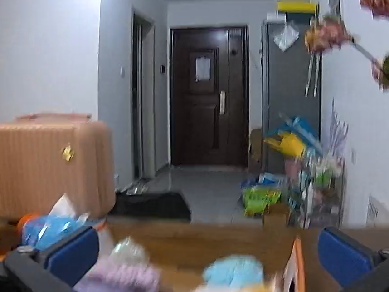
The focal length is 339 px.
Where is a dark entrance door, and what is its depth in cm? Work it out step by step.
Position in the image: (207, 95)
Edge pixels: (208, 26), (209, 166)
Size in pixels = sqrt((209 - 208)**2 + (166 - 26)**2) = 140 px
Physical size ~ 210.1 cm
Distance from the camera = focal length * physical size / size in pixels = 339 * 210.1 / 140 = 508.7 cm
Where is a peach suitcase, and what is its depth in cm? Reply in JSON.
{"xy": [48, 169], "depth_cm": 65.8}
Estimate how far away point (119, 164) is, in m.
3.44
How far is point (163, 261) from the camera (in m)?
0.55
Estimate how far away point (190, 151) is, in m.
5.09
